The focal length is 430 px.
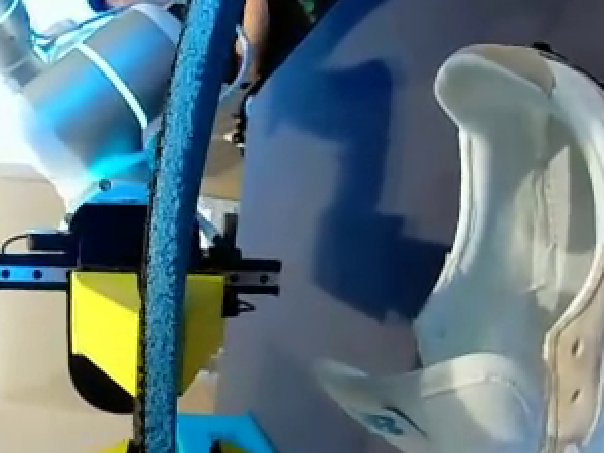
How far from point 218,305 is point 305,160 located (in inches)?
20.48

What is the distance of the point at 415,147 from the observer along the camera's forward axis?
37.6cm

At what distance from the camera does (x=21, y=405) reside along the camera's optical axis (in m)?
2.143

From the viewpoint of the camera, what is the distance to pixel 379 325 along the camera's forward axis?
39.4 centimetres

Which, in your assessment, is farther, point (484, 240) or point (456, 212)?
point (456, 212)

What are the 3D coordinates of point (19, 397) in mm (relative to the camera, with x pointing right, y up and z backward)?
(-1774, -1099, -2125)

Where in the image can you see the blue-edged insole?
(174, 290)

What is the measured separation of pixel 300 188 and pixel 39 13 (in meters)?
1.492

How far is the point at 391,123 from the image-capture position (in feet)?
1.367

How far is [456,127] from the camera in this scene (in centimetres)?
32.4

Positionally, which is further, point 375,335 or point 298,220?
point 298,220

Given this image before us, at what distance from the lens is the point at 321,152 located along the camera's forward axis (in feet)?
1.898

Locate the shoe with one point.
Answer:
(540, 393)

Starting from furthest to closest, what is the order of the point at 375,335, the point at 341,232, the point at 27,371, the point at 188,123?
the point at 27,371 > the point at 341,232 > the point at 375,335 > the point at 188,123

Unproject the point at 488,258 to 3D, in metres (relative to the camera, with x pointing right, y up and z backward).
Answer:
(0.087, -0.012, -0.183)

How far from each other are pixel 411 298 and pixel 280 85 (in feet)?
1.810

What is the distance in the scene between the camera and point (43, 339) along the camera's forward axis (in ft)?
6.963

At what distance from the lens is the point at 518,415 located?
0.096 m

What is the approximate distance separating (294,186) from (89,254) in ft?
1.662
